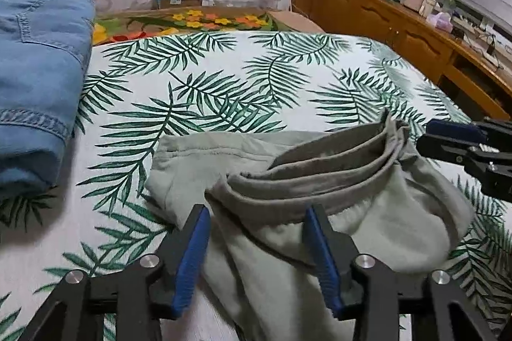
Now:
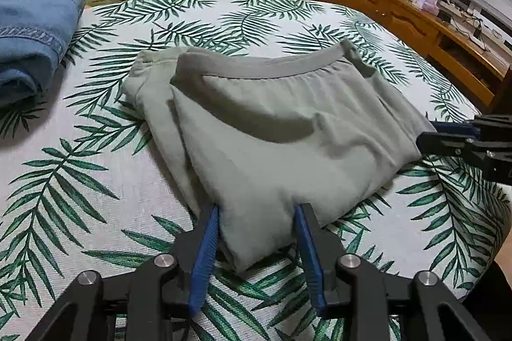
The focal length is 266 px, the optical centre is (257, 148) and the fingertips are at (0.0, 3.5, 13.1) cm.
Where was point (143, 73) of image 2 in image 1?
[169, 166]
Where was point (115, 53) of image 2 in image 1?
[130, 118]
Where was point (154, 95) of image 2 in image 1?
[185, 197]
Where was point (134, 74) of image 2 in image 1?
[158, 166]
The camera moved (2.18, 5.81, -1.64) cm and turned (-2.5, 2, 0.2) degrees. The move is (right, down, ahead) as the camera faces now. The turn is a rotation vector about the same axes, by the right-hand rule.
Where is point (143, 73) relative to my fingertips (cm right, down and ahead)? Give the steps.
In image 1: (169, 166)
Lens distortion: too large to triangulate
Depth ≈ 17.1 cm
Right of the camera ≈ -8.1 cm
Down from the camera ≈ -5.4 cm
From the fingertips = (right, down, depth) − fingertips = (-8.1, -5.4, 17.1) − (0.0, 3.5, 13.1) = (-8.1, -8.9, 4.0) cm
Would closing now pinch that exact spot? no
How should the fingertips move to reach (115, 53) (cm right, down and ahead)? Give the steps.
In image 1: (130, 118)
Lens distortion: too large to triangulate
Depth ≈ 21.6 cm
Right of the camera ≈ -13.6 cm
Down from the camera ≈ -9.2 cm
From the fingertips = (right, down, depth) − fingertips = (-13.6, -9.2, 21.6) − (0.0, 3.5, 13.1) = (-13.6, -12.7, 8.5) cm
Would closing now pinch that exact spot? no
